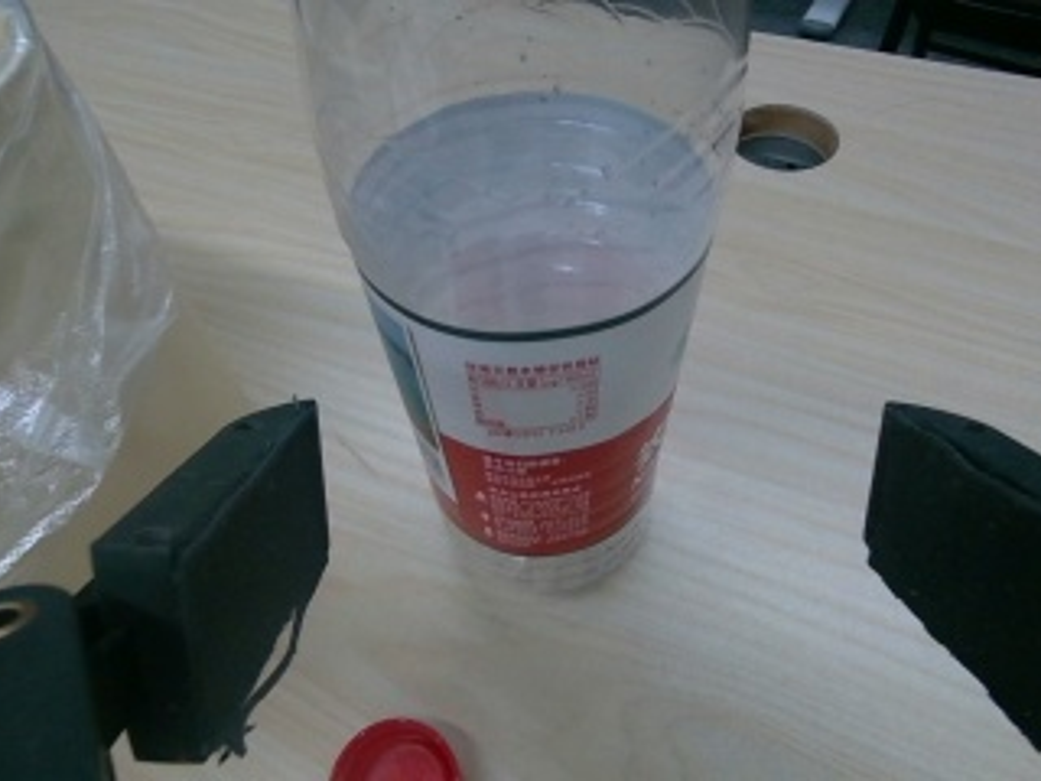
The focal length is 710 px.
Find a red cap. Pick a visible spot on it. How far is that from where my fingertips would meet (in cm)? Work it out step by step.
Where the fingertips would meet: pixel (588, 431), depth ≈ 11.2 cm
Red cap: pixel (398, 750), depth ≈ 18.5 cm
Ahead = object depth − fingertip depth = 18.5 − 11.2 = 7.3 cm
Right of the fingertips ≈ -4.4 cm
Down from the fingertips ≈ 8.8 cm
Straight-line distance = √(ahead² + right² + down²) = √(7.3² + (-4.4)² + 8.8²) = 12.3 cm
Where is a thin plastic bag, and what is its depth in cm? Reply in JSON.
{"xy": [8, 310], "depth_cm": 13.2}
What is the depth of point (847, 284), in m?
0.272
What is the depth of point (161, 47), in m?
0.412
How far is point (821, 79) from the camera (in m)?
0.347
